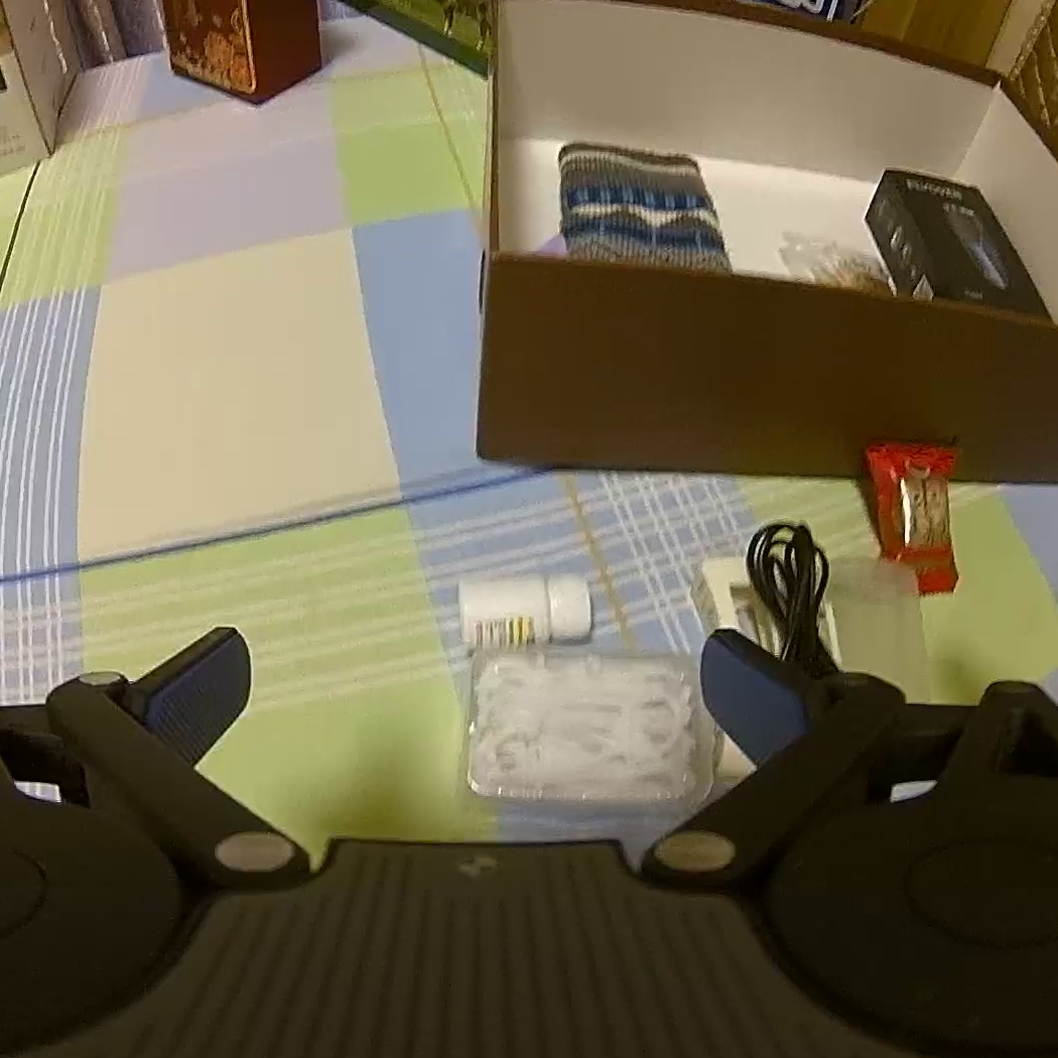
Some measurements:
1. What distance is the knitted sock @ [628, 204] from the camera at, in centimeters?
Depth: 37.9cm.
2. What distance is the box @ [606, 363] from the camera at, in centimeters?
Depth: 26.1cm.
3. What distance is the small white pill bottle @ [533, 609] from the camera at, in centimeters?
Depth: 26.4cm.
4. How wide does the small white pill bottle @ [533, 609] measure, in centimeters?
About 2.4cm.
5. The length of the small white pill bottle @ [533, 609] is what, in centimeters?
I'd say 4.7cm.
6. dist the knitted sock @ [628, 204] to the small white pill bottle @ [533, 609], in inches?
roughly 9.0in
